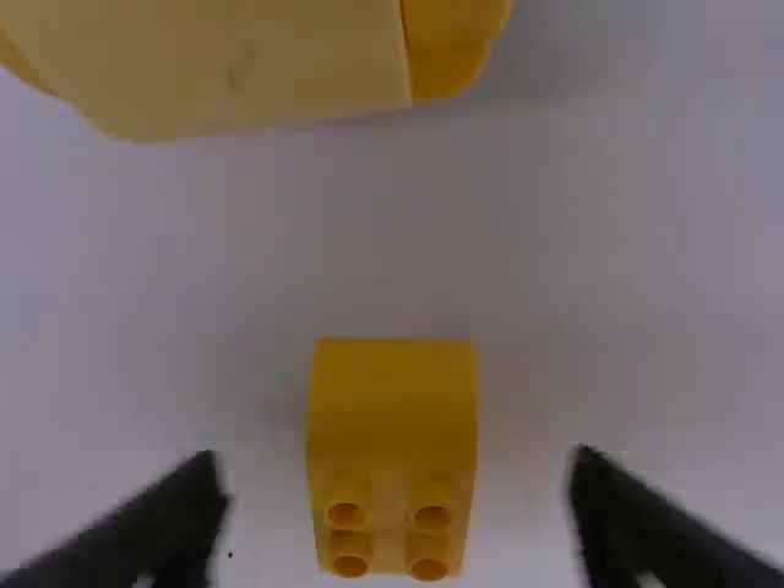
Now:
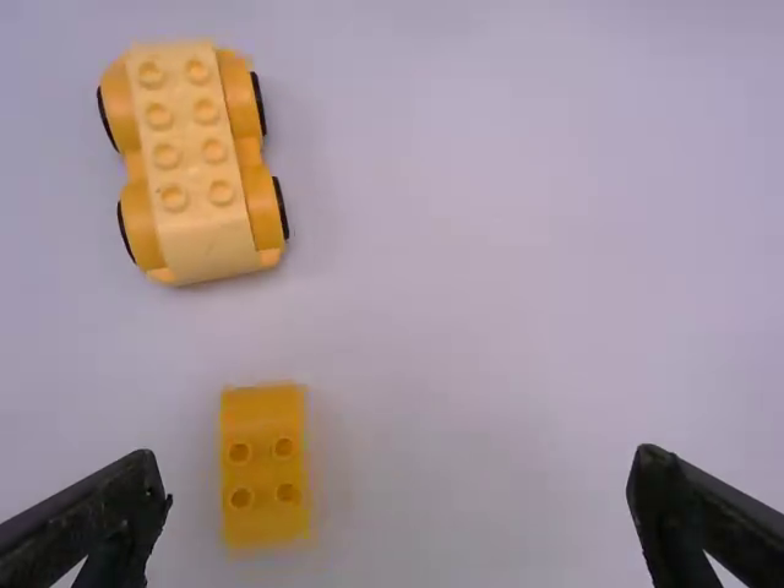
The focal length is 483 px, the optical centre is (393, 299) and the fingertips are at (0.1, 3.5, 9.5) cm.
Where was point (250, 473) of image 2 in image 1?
[366, 539]
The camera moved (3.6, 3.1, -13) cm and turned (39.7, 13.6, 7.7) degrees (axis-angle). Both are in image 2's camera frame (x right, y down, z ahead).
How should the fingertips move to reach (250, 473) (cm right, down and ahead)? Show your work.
In image 1: (366, 539)
Lens distortion: small
Corrected for the turn = (366, 539) rotated by (-39.7, -13.6, -7.7) degrees = (250, 1470)
Parallax in y = 1470 - 473 = 997 px
Pixels from centre = 1470 - 299 = 1171 px
Depth = (focal length × move down - pixels from centre × move ahead) / parallax = (483 × 3.1 - 1171 × (-13)) / 997 = (1497.3 - (-15223)) / 997 = 16720.3 / 997 = 16.8 cm
Right of the camera = (x - centre x) × depth / focal length = (250 - 393) × 16.8 / 483 = -5.0 cm
Down from the camera = (y - centre y) × depth / focal length = (473 - 299) × 16.8 / 483 = 6.1 cm
Offset = (right, down, depth) - fingertips = (-5.0, 6.1, 16.8) - (0.1, 3.5, 9.5) = (-5.1, 2.6, 7.3) cm
Between the fingers? no
